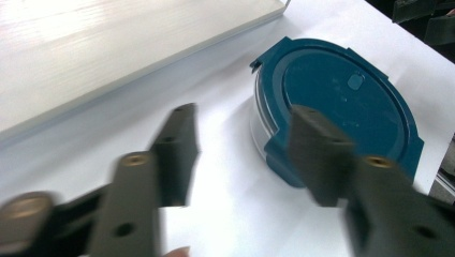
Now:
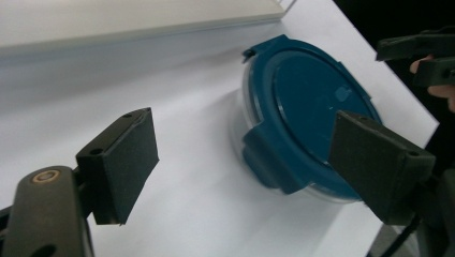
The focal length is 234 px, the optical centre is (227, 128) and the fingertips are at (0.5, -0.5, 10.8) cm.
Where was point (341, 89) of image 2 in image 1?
[354, 76]
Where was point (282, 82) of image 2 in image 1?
[292, 85]
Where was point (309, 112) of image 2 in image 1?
[325, 109]
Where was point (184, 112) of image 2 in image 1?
[208, 129]
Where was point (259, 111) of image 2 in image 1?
[273, 120]
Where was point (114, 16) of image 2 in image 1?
[130, 57]
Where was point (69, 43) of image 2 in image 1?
[101, 91]
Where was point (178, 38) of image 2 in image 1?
[189, 59]
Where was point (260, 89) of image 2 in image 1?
[271, 98]
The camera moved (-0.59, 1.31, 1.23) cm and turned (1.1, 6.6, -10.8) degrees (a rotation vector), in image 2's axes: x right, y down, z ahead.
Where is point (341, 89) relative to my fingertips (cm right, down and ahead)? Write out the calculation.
Match in image 1: (354, 76)
Lens distortion: small
Without the rotation = (354, 76) rotated by (-1.1, -6.6, 10.8) degrees = (327, 104)
Disparity in y = 104 − 89 = 15 px
Pixels from centre = 104 − 128 = -24 px
Depth = (focal length × move down − pixels from centre × move ahead) ÷ disparity = (234 × 1.31 − (-24) × 1.23) ÷ 15 = (306.54 − (-29.52)) ÷ 15 = 336.06 ÷ 15 = 22.4 cm
Right of the camera = (x − centre x) × depth ÷ focal length = (341 − 227) × 22.4 ÷ 234 = 10.9 cm
Down from the camera = (y − centre y) × depth ÷ focal length = (89 − 128) × 22.4 ÷ 234 = -3.7 cm
From the fingertips = (right, down, depth) − fingertips = (10.9, -3.7, 22.4) − (0.5, -0.5, 10.8) = (10.4, -3.2, 11.6) cm
If I closed now, would that point be between the fingertips? no
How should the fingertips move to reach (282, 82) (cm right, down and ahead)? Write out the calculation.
Match in image 1: (292, 85)
Lens distortion: small
Without the rotation = (292, 85) rotated by (-1.1, -6.6, 10.8) degrees = (270, 101)
Disparity in y = 101 − 82 = 19 px
Pixels from centre = 101 − 128 = -27 px
Depth = (focal length × move down − pixels from centre × move ahead) ÷ disparity = (234 × 1.31 − (-27) × 1.23) ÷ 19 = (306.54 − (-33.21)) ÷ 19 = 339.75 ÷ 19 = 17.9 cm
Right of the camera = (x − centre x) × depth ÷ focal length = (282 − 227) × 17.9 ÷ 234 = 4.2 cm
Down from the camera = (y − centre y) × depth ÷ focal length = (82 − 128) × 17.9 ÷ 234 = -3.5 cm
From the fingertips = (right, down, depth) − fingertips = (4.2, -3.5, 17.9) − (0.5, -0.5, 10.8) = (3.7, -3.0, 7.1) cm
If I closed now, would that point be between the fingertips? no
